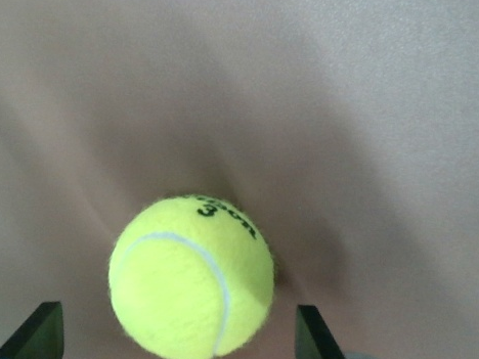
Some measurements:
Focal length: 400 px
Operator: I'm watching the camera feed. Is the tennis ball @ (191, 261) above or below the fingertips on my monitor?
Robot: In the camera image, the tennis ball @ (191, 261) is above the fingertips.
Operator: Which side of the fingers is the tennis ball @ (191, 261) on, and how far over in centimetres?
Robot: From here, 0.4cm right.
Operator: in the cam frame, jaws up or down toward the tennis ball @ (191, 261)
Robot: It's up.
